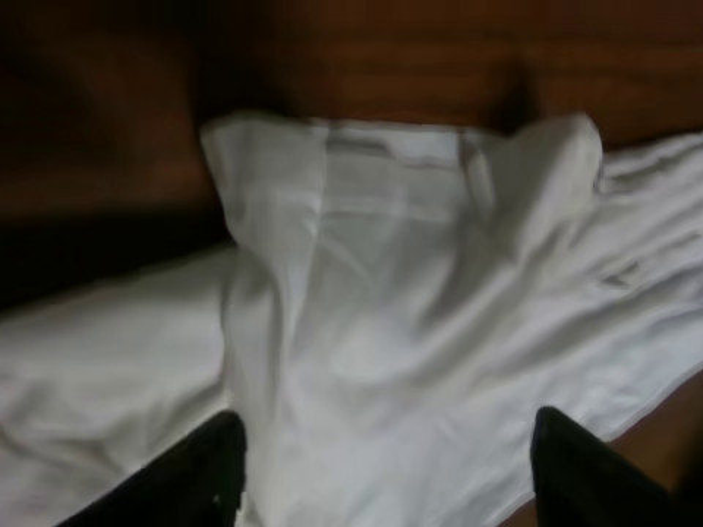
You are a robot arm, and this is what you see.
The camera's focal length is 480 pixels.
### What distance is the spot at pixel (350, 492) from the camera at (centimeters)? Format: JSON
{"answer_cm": 21.0}

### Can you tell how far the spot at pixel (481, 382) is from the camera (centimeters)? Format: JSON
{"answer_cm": 23.2}

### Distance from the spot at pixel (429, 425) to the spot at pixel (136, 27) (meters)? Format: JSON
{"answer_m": 0.191}

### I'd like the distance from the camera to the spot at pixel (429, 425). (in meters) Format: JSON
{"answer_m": 0.220}

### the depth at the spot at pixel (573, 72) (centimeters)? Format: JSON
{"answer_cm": 22.7}

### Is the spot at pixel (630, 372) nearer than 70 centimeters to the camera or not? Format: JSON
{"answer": true}

